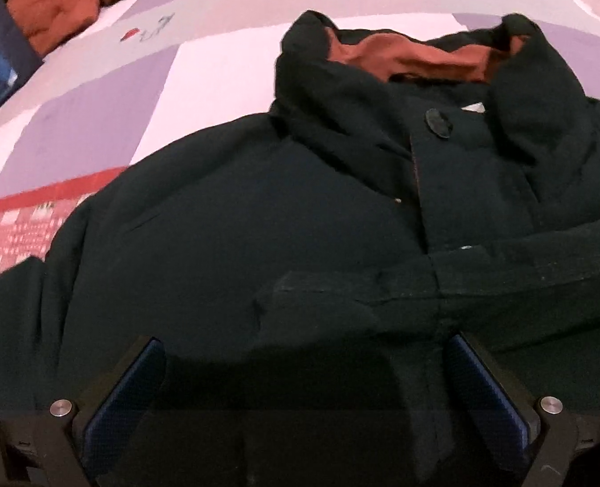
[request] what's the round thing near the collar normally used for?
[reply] fastening the garment
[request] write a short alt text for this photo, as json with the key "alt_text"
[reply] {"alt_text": "a dark garment with a reddish collar lining laid out on patterned fabric, with gripper fingers at the bottom"}
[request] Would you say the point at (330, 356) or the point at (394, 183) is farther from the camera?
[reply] the point at (394, 183)
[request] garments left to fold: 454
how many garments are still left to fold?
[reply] there are 454 garments left to fold.
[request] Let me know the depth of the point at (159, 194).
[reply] 13.7 centimeters
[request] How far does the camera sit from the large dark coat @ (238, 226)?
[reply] 12.7 centimeters
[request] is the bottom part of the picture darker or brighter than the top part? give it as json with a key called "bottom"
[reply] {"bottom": "darker"}
